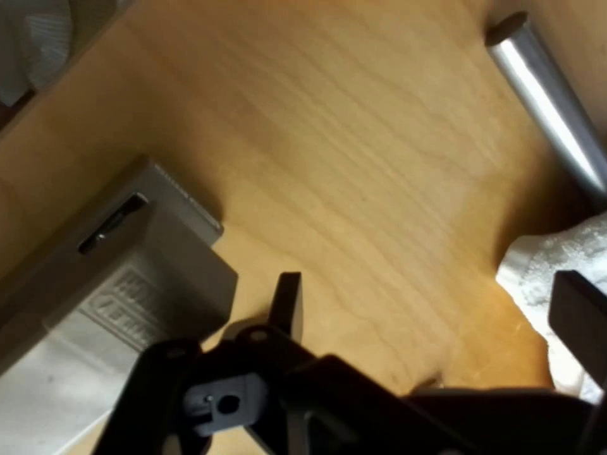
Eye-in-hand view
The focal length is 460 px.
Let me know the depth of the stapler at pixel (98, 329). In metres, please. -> 0.115 m
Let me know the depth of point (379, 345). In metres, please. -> 0.227 m
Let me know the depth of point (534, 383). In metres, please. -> 0.286 m
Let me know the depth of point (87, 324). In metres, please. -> 0.114 m
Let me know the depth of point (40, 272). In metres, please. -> 0.147 m
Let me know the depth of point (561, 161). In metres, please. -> 0.236 m
